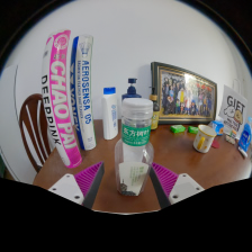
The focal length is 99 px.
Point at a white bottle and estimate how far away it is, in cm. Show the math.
Position in the image: (110, 114)
Opposite edges: (110, 88), (110, 139)
Size in pixels = 139 - 88 = 51 px
Physical size ≈ 19.4 cm
Distance = focal length · physical size / size in pixels = 99 · 19.4 / 51 = 37.7 cm
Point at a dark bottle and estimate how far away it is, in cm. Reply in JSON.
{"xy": [132, 87], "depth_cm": 36.9}
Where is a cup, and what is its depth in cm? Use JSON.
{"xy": [204, 137], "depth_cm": 26.7}
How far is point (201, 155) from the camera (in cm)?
28.5
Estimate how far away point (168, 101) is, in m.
0.49
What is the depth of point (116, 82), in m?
0.49
